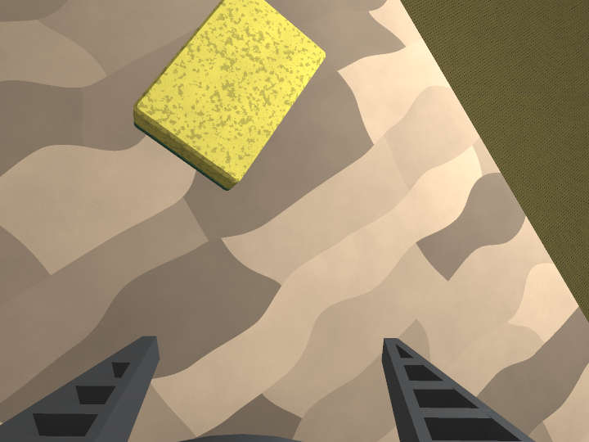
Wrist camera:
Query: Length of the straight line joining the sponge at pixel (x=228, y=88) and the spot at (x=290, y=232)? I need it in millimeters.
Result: 101mm.
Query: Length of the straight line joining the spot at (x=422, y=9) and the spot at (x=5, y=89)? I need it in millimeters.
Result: 1642mm.
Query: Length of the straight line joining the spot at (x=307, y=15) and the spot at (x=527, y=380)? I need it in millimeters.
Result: 337mm.
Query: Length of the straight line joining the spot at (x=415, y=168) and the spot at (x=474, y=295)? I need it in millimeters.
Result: 112mm.
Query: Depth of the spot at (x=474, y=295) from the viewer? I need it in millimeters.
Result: 335mm.
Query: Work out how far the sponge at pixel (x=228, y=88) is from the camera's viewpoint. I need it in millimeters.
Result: 252mm.
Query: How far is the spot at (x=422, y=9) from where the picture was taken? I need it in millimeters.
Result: 1568mm.
